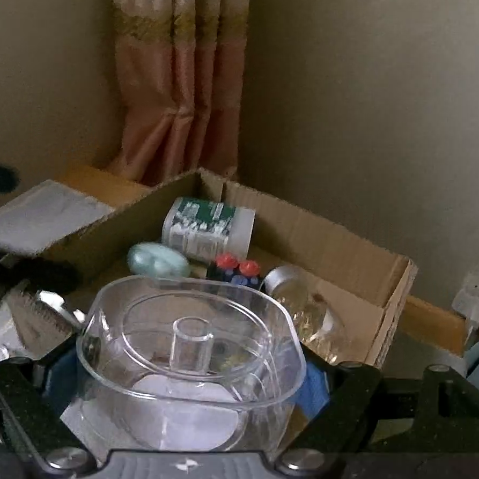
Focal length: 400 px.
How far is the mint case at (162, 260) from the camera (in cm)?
37.4
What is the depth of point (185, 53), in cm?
61.8
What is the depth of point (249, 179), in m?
1.05
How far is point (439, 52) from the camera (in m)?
0.60
